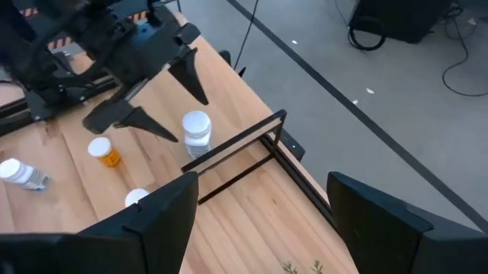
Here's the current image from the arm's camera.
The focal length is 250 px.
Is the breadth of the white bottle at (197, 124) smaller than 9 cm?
Yes.

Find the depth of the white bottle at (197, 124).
35.3 cm.

